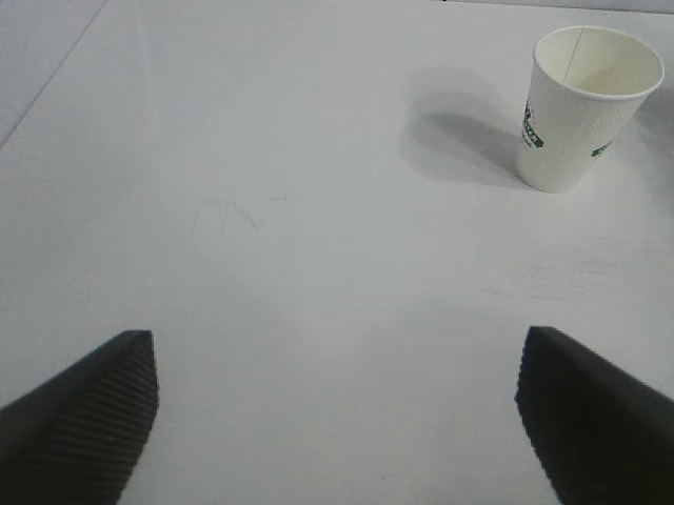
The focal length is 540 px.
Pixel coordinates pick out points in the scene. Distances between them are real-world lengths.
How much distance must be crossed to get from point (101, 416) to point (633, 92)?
17.97 inches

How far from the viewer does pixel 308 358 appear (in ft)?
1.284

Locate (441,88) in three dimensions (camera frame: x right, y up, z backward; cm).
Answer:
(10.2, 15.6, -56.8)

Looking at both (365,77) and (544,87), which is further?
(365,77)

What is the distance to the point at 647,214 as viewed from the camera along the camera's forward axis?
46.5cm

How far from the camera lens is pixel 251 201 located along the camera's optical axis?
47.9cm

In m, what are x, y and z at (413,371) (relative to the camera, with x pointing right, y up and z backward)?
(0.049, -0.094, -0.385)

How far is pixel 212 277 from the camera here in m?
0.433

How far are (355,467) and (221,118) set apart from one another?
1.164 ft

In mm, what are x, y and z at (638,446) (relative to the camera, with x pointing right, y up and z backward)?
(44, -31, -83)

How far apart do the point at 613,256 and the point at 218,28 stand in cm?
48.5

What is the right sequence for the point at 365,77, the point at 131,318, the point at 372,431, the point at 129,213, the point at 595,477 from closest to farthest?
the point at 595,477, the point at 372,431, the point at 131,318, the point at 129,213, the point at 365,77

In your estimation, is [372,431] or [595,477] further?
[372,431]

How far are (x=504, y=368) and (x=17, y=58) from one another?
549mm

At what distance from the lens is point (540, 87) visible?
0.410m

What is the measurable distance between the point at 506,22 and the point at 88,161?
1.576 feet

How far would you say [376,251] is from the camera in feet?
1.460

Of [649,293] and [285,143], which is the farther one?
[285,143]

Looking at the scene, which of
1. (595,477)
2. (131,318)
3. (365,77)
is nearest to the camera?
(595,477)

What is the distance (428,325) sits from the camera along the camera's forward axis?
40.6 centimetres

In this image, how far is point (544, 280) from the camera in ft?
1.400

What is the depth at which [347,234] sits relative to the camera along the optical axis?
45.6 cm

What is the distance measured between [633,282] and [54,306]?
44.6 centimetres
